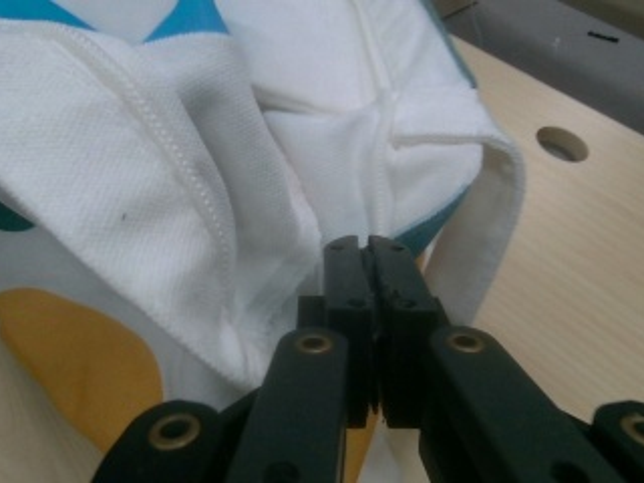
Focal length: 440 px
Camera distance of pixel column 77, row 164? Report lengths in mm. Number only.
79
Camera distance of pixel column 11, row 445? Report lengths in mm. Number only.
209
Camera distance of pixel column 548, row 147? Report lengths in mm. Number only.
416
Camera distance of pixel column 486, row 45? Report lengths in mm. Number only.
1836
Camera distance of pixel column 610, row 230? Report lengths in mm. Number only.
353
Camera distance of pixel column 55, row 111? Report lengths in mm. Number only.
79
